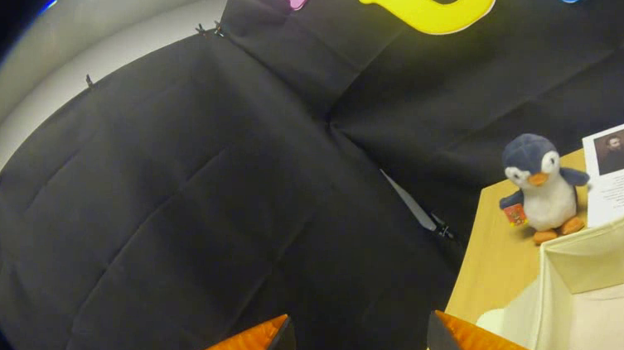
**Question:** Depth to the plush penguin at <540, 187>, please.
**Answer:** 34.0 centimetres

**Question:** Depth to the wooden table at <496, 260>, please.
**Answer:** 46.1 centimetres

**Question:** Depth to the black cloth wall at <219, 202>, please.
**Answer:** 74.0 centimetres

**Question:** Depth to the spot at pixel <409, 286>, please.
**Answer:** 82.3 centimetres

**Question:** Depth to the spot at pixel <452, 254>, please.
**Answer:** 94.8 centimetres

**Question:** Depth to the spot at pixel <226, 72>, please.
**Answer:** 92.7 centimetres

